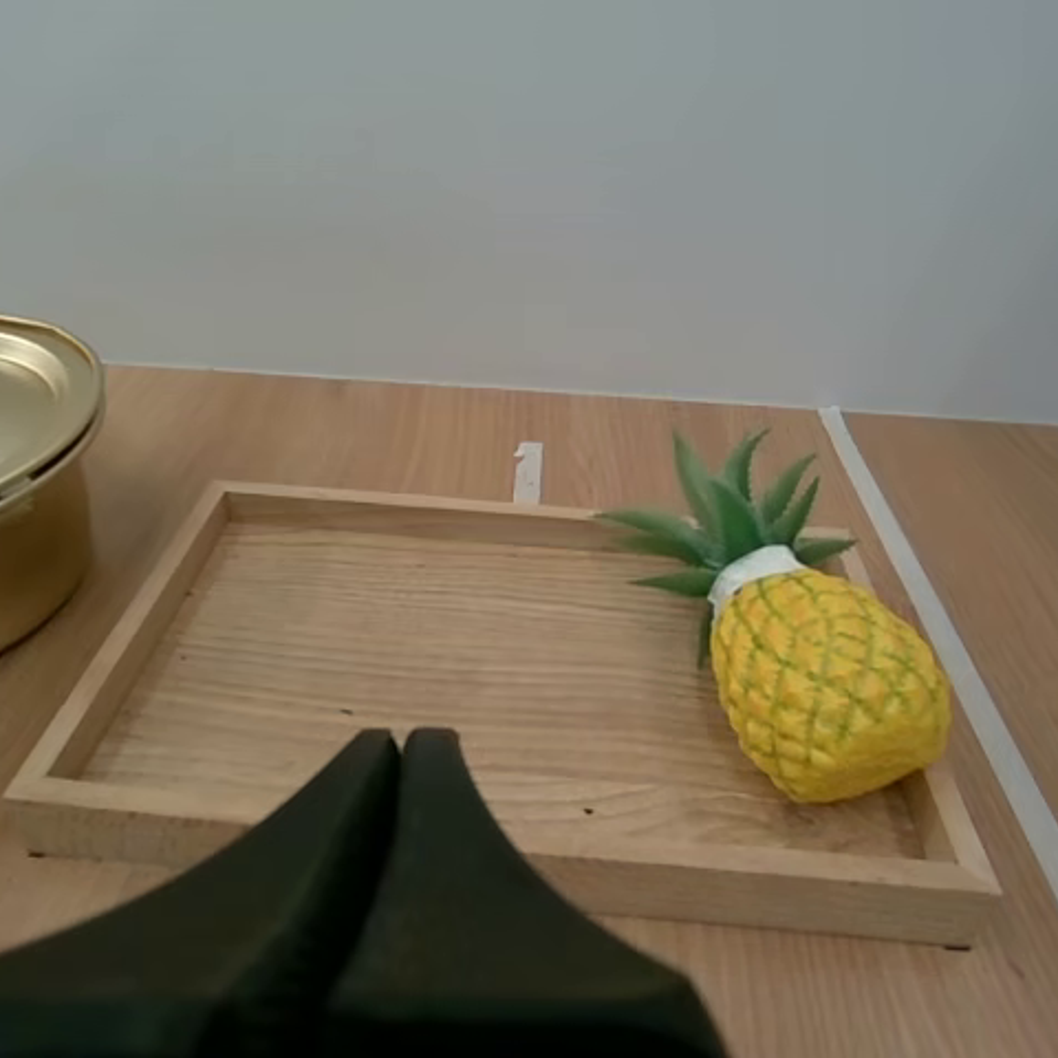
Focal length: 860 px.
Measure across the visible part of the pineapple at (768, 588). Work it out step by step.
Actual span ≈ 13.3 cm
Endpoints: (675, 437), (888, 782)
Span in pixels = sqrt((888 - 675)^2 + (782 - 437)^2) = 405 px
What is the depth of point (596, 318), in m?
0.46
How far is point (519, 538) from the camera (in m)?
0.35
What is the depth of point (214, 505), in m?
0.34
